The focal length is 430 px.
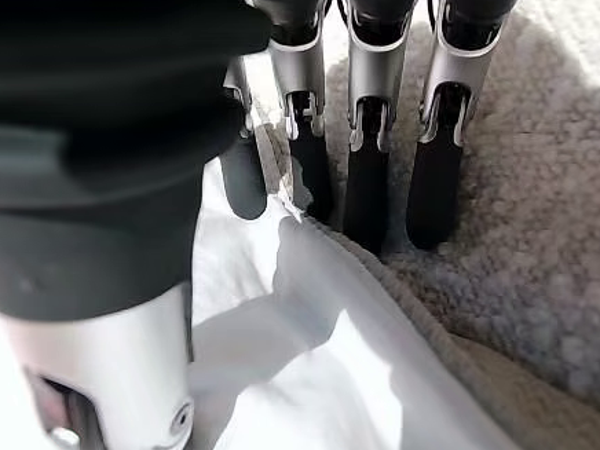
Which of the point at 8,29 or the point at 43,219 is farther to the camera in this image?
the point at 43,219

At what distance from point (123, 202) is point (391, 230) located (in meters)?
0.08

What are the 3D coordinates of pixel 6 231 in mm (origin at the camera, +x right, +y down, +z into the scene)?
(-50, 1, 77)

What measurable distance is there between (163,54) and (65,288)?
5.0cm

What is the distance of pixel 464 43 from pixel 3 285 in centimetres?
12.3

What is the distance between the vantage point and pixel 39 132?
0.06 metres

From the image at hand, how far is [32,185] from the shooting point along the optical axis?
6.6 centimetres

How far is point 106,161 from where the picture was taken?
0.07 m

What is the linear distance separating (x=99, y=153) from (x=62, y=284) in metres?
0.03

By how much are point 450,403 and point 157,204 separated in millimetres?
97

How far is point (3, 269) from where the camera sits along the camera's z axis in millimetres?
82

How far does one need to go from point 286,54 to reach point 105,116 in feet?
0.26

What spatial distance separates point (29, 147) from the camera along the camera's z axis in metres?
0.06

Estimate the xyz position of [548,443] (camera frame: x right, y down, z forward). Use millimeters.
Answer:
(67, 59, 113)

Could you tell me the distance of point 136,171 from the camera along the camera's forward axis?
0.231 feet

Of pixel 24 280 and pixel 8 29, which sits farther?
pixel 24 280

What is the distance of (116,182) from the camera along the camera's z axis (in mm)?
69

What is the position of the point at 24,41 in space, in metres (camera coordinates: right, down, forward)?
(-0.033, -0.022, 0.056)

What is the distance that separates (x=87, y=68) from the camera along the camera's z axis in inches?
2.35

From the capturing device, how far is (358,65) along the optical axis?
0.13 metres

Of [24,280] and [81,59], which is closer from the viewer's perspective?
[81,59]
